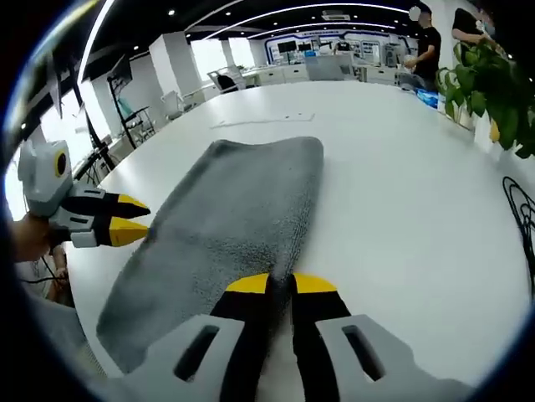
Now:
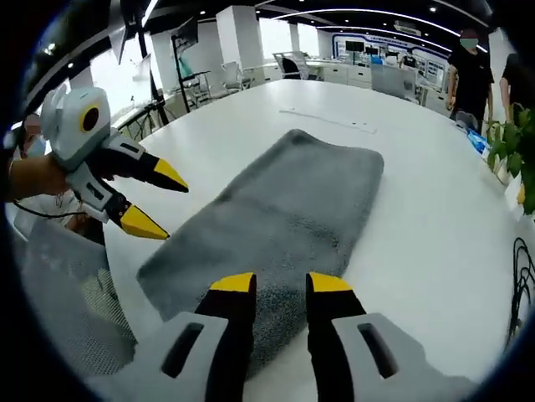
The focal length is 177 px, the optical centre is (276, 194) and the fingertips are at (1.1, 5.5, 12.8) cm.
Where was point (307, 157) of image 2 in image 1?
[231, 165]
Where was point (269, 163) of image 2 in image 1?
[191, 185]
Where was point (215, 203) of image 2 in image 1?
[141, 249]
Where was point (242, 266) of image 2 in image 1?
[179, 306]
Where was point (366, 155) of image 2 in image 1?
[298, 143]
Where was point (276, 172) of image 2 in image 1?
[199, 194]
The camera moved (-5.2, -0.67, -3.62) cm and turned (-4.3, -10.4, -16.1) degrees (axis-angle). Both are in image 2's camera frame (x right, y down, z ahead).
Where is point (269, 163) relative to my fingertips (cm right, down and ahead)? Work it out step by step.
Match in image 1: (191, 185)
Lens distortion: too large to triangulate
Estimated depth ≈ 27.2 cm
Right of the camera = (x - centre x) * depth / focal length = (269 - 276) * 27.2 / 177 = -1.1 cm
Down from the camera = (y - centre y) * depth / focal length = (163 - 194) * 27.2 / 177 = -4.8 cm
Offset = (right, down, depth) - fingertips = (-1.1, -4.8, 27.2) - (1.1, 5.5, 12.8) = (-2.2, -10.3, 14.4) cm
Would closing now pinch that exact spot? no
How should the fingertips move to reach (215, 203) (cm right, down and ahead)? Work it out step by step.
Match in image 1: (141, 249)
Lens distortion: too large to triangulate
Estimated depth ≈ 22.7 cm
Right of the camera ≈ -8.3 cm
Down from the camera ≈ 1.1 cm
Offset = (right, down, depth) - fingertips = (-8.3, 1.1, 22.7) - (1.1, 5.5, 12.8) = (-9.4, -4.4, 9.9) cm
Would closing now pinch that exact spot? no
